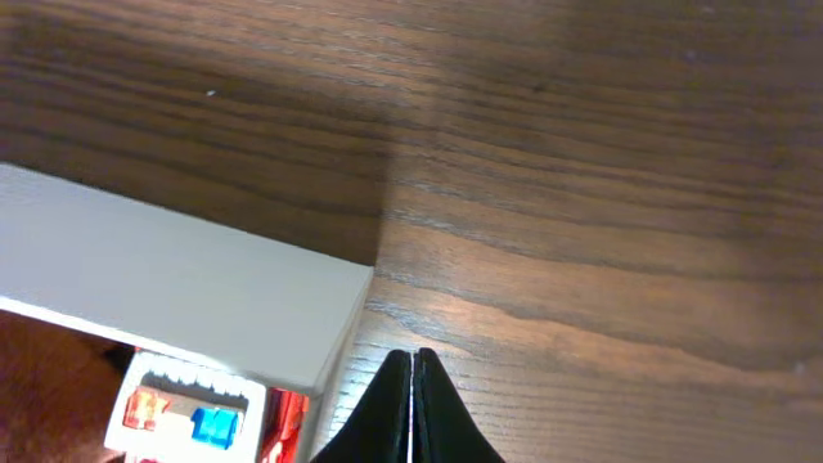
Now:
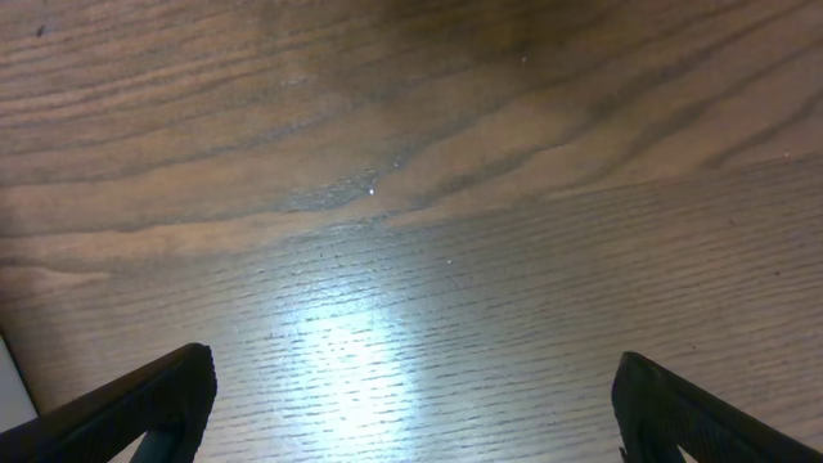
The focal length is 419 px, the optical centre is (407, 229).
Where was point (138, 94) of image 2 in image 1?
[607, 185]
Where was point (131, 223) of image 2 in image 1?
[525, 308]
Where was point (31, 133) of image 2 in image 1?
[468, 177]
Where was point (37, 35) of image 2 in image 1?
[535, 90]
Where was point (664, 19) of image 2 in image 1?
out of view
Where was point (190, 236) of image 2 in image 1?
[584, 344]
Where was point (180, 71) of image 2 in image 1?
[664, 181]
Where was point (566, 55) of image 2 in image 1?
out of view
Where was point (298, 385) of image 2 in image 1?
out of view
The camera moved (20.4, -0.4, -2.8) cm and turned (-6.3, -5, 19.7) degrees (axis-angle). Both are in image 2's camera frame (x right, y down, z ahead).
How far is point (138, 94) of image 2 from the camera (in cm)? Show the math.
Same point in image 1: (607, 185)
Lens distortion: small
With the camera's turn undone = (607, 185) rotated by (6.3, 5, -19.7) degrees = (622, 59)
Parallax in x = 622 - 138 = 484 px
Pixels from centre = 622 - 407 = 215 px
Depth = (focal length * move right - pixels from centre * move ahead) / parallax = (419 * 20.4 - 215 * (-2.8)) / 484 = (8547.6 - (-602)) / 484 = 9149.6 / 484 = 18.9 cm
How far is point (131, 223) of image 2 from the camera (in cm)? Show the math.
Same point in image 1: (525, 308)
Lens distortion: small
With the camera's turn undone = (525, 308) rotated by (6.3, 5, -19.7) degrees = (576, 212)
Parallax in x = 576 - 131 = 445 px
Pixels from centre = 576 - 407 = 169 px
Depth = (focal length * move right - pixels from centre * move ahead) / parallax = (419 * 20.4 - 169 * (-2.8)) / 445 = (8547.6 - (-473.2)) / 445 = 9020.8 / 445 = 20.3 cm
